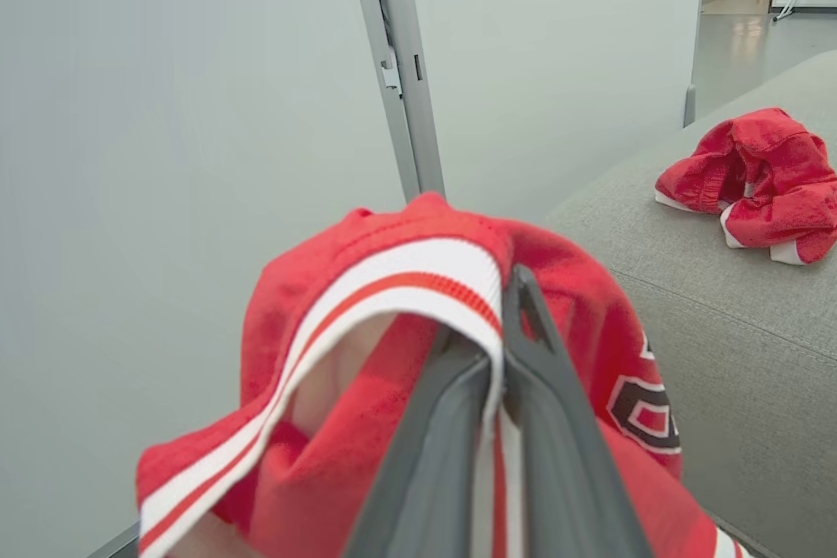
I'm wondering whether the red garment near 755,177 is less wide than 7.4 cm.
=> No.
